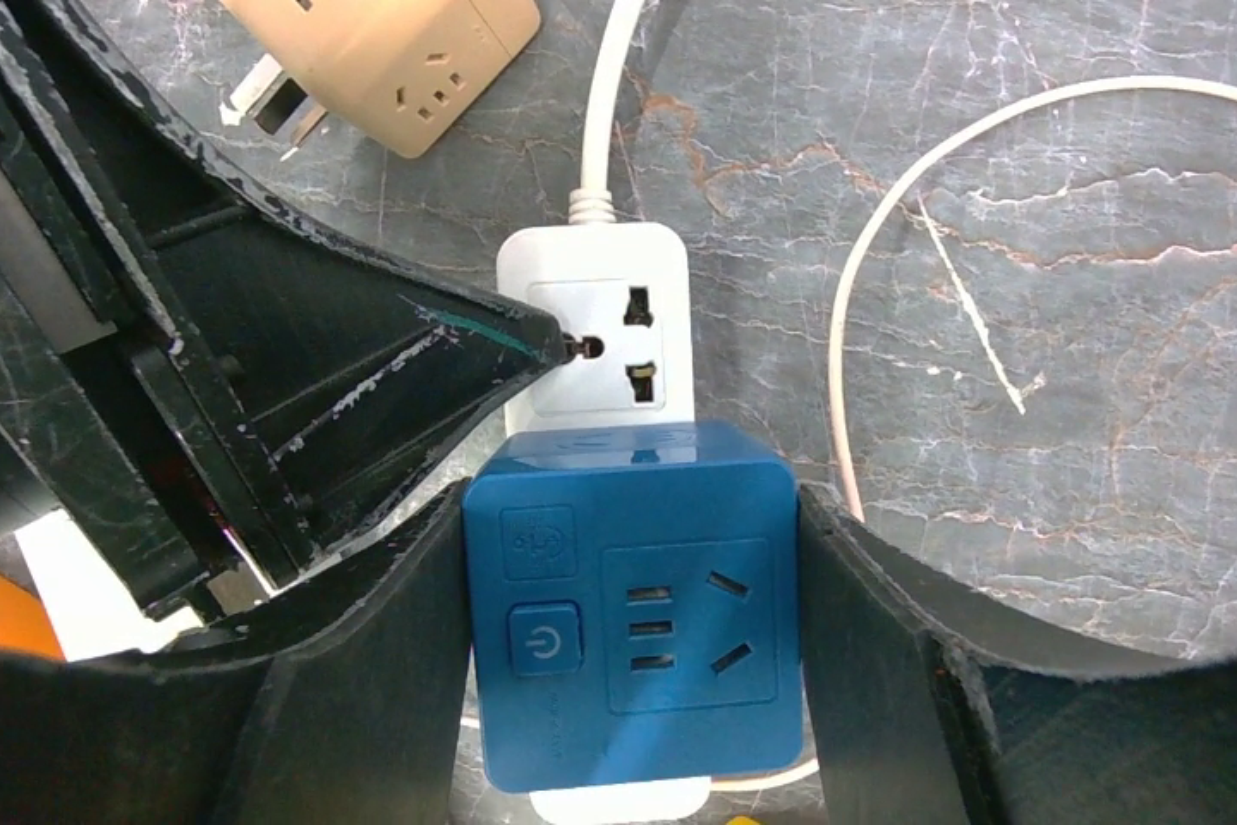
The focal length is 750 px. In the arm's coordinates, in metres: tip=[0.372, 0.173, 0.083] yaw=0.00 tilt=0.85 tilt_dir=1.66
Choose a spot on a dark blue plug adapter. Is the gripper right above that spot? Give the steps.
Dark blue plug adapter: at (626, 519)
Where the gripper would land: (637, 498)
Gap right in the image ≈ 0.000 m
Gap up in the image ≈ 0.000 m
Image right, in the arm's axes = (cos(yaw), sin(yaw)) = (cos(0.00), sin(0.00)) = (1.000, 0.000)
Image up, in the arm's axes = (-sin(yaw), cos(yaw)) = (0.000, 1.000)
Move = gap right × image right + gap up × image up = 0.000 × (1.000, 0.000) + 0.000 × (0.000, 1.000) = (0.000, 0.000) m
Goal = tip + move = (0.372, 0.173) + (0.000, 0.000) = (0.372, 0.173) m
Length of the move = √(0.000² + 0.000²) = 0.000 m
Lined up (within 0.02 m)? 0.000 < 0.02, so yes
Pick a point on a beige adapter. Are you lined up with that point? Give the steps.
Beige adapter: at (394, 61)
Where the gripper would land: (637, 498)
Gap right in the image ≈ -0.060 m
Gap up in the image ≈ 0.100 m
Image right, in the arm's axes = (cos(yaw), sin(yaw)) = (cos(0.00), sin(0.00)) = (1.000, 0.000)
Image up, in the arm's axes = (-sin(yaw), cos(yaw)) = (0.000, 1.000)
Move = gap right × image right + gap up × image up = -0.060 × (1.000, 0.000) + 0.100 × (0.000, 1.000) = (-0.060, 0.100) m
Goal = tip + move = (0.372, 0.173) + (-0.060, 0.100) = (0.312, 0.273) m
Length of the move = √((-0.060)² + 0.100²) = 0.117 m
Lined up (within 0.02 m)? 0.117 ≥ 0.02, so no
